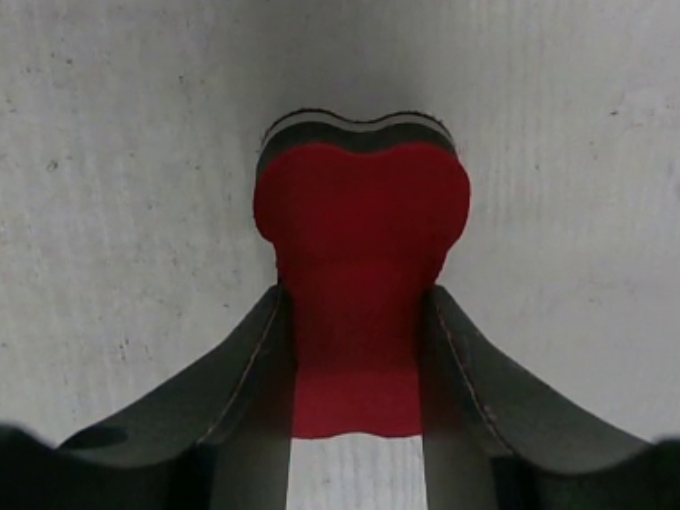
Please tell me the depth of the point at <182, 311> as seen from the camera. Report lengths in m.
Approximately 0.182 metres.

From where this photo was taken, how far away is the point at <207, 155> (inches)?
Approximately 6.4 inches.

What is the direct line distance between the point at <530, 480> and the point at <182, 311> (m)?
Approximately 0.148 metres.

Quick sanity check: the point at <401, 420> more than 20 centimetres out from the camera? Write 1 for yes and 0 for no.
0

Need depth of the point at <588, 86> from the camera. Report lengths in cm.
Approximately 15.3 centimetres.

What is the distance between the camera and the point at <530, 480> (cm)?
Approximately 4.4 centimetres.

